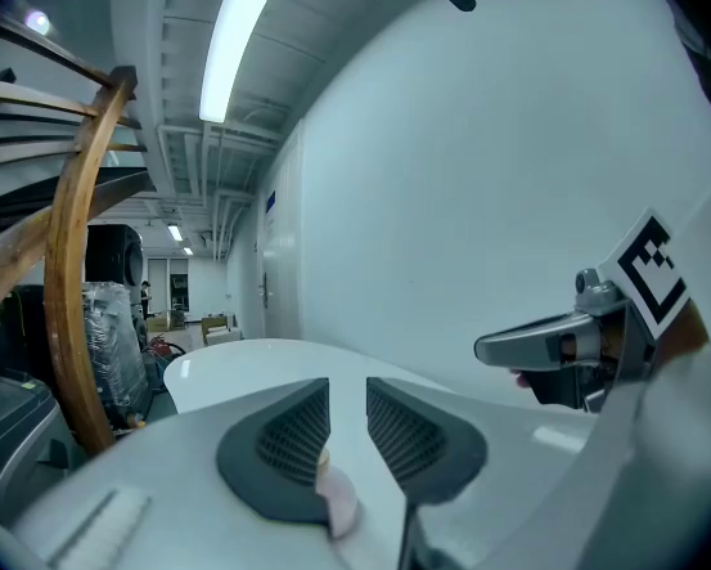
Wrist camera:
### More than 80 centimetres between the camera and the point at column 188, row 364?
No.

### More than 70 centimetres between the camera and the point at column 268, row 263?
Yes.

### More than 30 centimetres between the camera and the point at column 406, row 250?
Yes.

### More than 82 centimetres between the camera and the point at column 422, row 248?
No.

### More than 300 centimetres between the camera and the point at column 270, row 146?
No.

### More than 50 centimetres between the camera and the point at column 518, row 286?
No.

